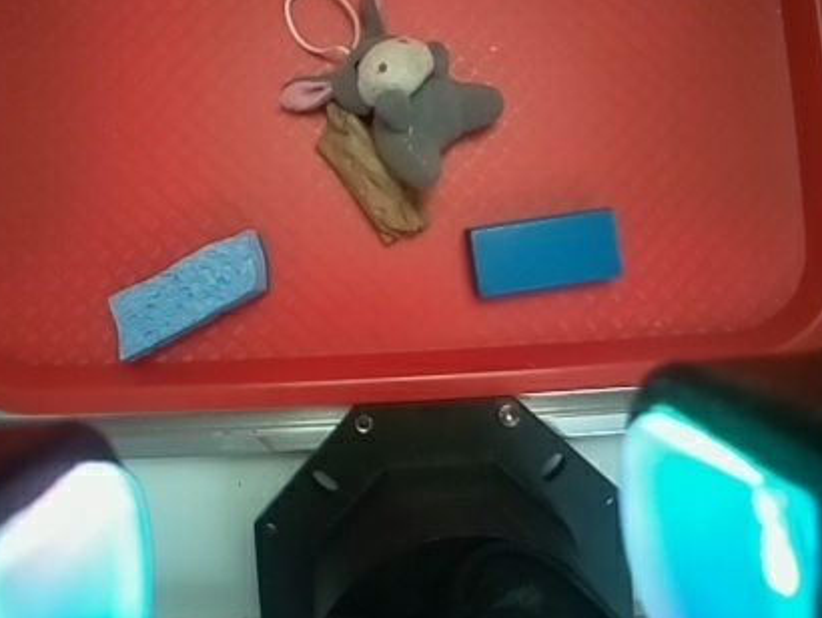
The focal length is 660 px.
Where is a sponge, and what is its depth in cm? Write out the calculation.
Position in the image: (189, 297)
Opposite edges: (117, 332), (266, 253)
Apparent size = √((266 - 117)² + (332 - 253)²) = 169 px
Real size ≈ 6.8 cm
Distance = focal length × real size / apparent size = 660 × 6.8 / 169 = 26.6 cm
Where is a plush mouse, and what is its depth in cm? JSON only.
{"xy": [405, 97], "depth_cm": 26.4}
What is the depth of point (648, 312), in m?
0.29
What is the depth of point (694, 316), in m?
0.29
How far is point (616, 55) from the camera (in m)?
0.30
